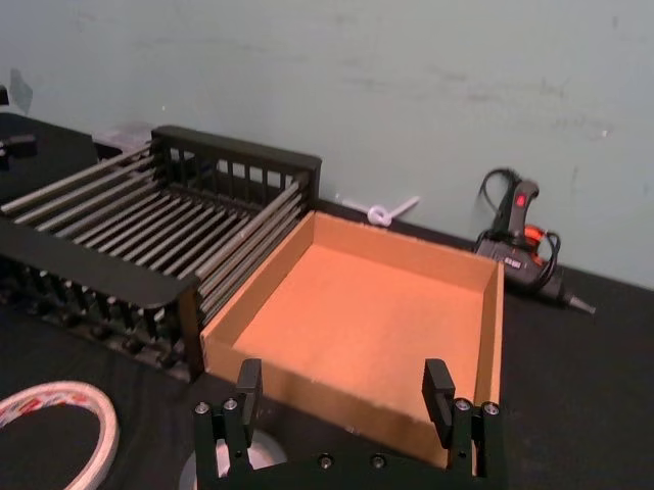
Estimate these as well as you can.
Prompt: Which is further into the scene, the spot at pixel column 446, row 163 or the silver tape seen at column 259, row 452? Tell me briefly.
Response: Looks like the spot at pixel column 446, row 163.

Prompt: Which is further into the scene, the spot at pixel column 507, row 127 or the spot at pixel column 147, row 63? Tell me briefly.
Response: Looks like the spot at pixel column 147, row 63.

Prompt: Which is further into the scene, the spot at pixel column 88, row 124 or the spot at pixel column 180, row 42? Tell me briefly.
Response: Looks like the spot at pixel column 88, row 124.

